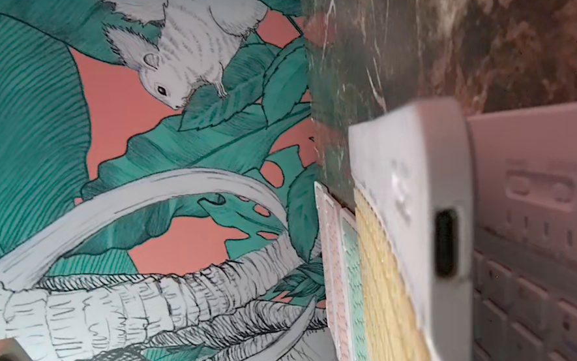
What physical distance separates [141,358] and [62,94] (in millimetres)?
410

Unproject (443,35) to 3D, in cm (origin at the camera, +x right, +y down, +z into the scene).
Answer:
(6.0, -5.2, 16.7)

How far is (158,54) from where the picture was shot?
80.0 cm

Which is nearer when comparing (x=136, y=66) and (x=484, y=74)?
(x=484, y=74)

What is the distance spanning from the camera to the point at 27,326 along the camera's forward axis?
82.2cm

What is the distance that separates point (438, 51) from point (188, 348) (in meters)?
0.772

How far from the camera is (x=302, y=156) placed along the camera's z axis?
2.665 feet

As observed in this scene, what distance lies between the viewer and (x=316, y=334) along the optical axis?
836mm

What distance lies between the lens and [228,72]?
803 millimetres

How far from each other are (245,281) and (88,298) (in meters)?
0.241

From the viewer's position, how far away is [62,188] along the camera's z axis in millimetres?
810

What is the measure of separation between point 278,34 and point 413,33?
618 millimetres

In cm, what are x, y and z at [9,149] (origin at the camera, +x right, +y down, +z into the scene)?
(-38.8, -3.2, 80.4)

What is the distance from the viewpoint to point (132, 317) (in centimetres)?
82.7

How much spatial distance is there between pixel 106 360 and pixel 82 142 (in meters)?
0.336

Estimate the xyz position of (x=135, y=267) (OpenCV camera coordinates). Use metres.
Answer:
(-0.238, 0.141, 0.820)

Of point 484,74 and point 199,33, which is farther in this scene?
point 199,33

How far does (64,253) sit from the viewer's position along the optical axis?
816 mm

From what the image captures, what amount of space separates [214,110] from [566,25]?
73.7 centimetres

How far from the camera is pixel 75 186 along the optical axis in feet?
2.658
